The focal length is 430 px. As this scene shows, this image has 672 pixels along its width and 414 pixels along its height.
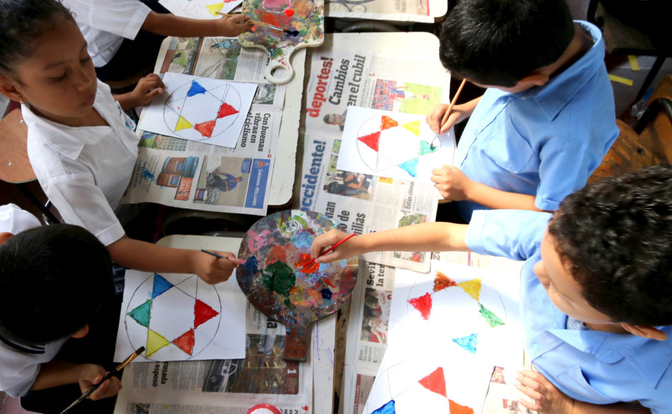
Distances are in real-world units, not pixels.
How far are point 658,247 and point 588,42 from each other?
472mm

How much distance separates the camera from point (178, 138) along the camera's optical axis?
1106mm

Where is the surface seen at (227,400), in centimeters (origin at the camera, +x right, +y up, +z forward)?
(-21, -38, 84)

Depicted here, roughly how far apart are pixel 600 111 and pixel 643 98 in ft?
4.36

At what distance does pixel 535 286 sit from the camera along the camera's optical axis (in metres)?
0.86

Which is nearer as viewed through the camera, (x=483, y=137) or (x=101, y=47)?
(x=483, y=137)

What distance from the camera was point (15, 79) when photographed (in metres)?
0.82

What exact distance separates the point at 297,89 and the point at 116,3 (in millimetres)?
562

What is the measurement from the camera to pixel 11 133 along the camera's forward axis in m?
1.36

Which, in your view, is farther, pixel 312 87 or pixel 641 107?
pixel 641 107

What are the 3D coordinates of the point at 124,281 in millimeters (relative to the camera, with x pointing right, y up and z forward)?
(-483, -171, 992)

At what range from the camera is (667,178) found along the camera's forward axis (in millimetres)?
575

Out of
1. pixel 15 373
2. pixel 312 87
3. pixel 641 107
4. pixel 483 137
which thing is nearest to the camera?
pixel 15 373

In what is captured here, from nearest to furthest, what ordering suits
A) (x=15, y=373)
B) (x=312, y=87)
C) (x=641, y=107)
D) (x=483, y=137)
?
1. (x=15, y=373)
2. (x=483, y=137)
3. (x=312, y=87)
4. (x=641, y=107)

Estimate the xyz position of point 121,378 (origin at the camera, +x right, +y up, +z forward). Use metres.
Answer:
(-0.44, -0.35, 0.89)

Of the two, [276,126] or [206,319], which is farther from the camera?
[276,126]

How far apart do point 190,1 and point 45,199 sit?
3.34 feet

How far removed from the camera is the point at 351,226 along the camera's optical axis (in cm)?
103

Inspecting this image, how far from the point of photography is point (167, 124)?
3.68ft

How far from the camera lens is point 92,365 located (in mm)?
890

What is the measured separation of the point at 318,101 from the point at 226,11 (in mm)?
419

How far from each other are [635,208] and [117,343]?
93cm

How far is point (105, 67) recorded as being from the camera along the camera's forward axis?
4.47 ft
